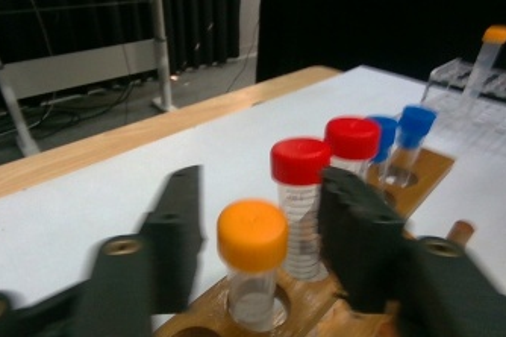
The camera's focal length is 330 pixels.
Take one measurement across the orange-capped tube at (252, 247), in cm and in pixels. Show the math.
True size ≈ 4.5 cm
Edges: (252, 199), (252, 330)
Apparent size = 330 − 199 = 131 px
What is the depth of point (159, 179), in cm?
32.6
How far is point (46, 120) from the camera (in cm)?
177.8
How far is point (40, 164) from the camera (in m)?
0.38
